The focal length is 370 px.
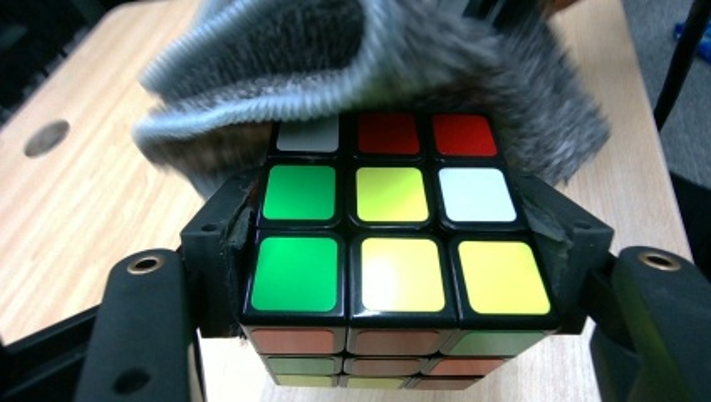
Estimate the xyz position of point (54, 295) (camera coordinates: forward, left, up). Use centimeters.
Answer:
(25.2, 21.0, -6.6)

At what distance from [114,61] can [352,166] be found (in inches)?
18.52

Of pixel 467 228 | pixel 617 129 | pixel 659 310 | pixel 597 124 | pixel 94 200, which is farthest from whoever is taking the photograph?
pixel 94 200

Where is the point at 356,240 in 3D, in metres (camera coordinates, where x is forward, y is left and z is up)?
(0.078, 0.000, -0.008)

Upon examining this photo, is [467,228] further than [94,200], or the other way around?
[94,200]

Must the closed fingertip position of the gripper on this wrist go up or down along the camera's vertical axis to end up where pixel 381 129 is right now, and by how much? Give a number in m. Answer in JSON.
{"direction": "up", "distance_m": 0.021}

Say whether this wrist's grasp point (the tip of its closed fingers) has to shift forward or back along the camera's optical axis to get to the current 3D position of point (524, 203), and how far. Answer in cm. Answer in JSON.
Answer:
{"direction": "back", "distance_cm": 2.3}

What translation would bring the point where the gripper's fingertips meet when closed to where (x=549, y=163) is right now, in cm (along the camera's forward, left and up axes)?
(1.5, -5.7, 1.5)

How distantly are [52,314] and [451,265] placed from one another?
0.287m

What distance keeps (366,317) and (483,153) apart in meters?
0.052

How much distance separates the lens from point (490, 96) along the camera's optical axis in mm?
108

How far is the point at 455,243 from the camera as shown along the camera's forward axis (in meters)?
0.079

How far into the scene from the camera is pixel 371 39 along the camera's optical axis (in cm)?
8.9

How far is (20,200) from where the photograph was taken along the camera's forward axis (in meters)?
0.322

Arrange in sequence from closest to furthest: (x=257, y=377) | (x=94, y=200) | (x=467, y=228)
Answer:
(x=467, y=228), (x=257, y=377), (x=94, y=200)

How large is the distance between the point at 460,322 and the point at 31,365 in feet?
0.249

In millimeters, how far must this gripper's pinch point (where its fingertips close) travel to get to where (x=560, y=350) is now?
116

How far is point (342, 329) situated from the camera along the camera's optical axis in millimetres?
70

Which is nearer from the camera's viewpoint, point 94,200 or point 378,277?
point 378,277

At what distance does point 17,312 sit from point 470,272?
32.0 centimetres

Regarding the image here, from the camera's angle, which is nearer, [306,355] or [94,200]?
[306,355]

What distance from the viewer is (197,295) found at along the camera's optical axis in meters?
0.074

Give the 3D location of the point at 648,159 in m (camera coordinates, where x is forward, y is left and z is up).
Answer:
(0.202, -0.164, 0.023)

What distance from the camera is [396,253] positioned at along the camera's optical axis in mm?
76

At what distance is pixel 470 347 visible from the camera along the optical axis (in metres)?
0.078

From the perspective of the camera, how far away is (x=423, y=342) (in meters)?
0.075

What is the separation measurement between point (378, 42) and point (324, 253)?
0.173 ft
